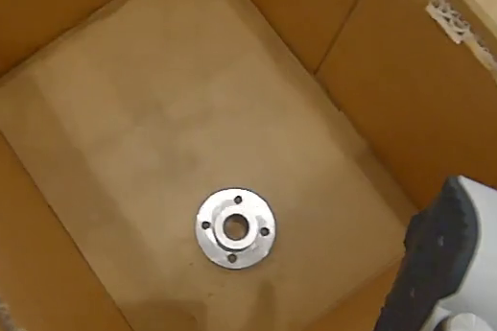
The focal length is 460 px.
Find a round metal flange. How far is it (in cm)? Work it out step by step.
Position in the image: (236, 226)
Opposite edges: (236, 188), (236, 269)
Span in pixels = 269 − 188 = 81 px
Actual span ≈ 5.7 cm
Distance = focal length × actual span ÷ span in pixels = 460 × 5.7 ÷ 81 = 32.4 cm
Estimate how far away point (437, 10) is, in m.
0.195
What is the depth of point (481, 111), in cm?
21.2
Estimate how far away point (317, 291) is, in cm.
32.4
